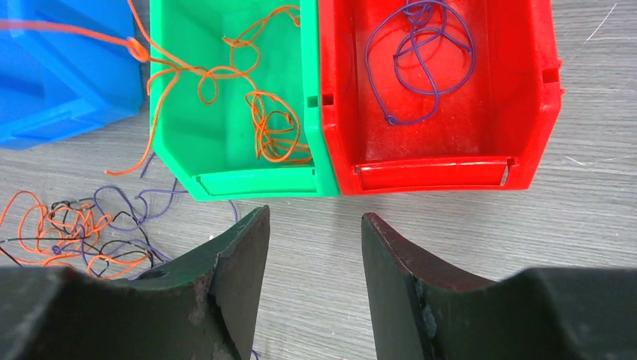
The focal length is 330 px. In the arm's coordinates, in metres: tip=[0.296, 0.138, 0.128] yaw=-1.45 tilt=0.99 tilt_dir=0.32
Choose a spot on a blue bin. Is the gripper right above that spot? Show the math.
Blue bin: at (69, 74)
Where the gripper would land: (357, 213)
Offset right in the picture ≈ -0.198 m
Offset up in the picture ≈ 0.102 m
Picture right, in the arm's axes = (cos(yaw), sin(yaw)) = (cos(-1.45), sin(-1.45)) = (0.121, -0.993)
Picture up, in the arm's axes = (-sin(yaw), cos(yaw)) = (0.993, 0.121)
Move = offset right × picture right + offset up × picture up = -0.198 × (0.121, -0.993) + 0.102 × (0.993, 0.121) = (0.077, 0.209) m
Goal = tip + move = (0.296, 0.138) + (0.077, 0.209) = (0.373, 0.347) m
Length of the move = √(0.077² + 0.209²) = 0.223 m
Lined up (within 0.02 m)? 0.223 ≥ 0.02, so no
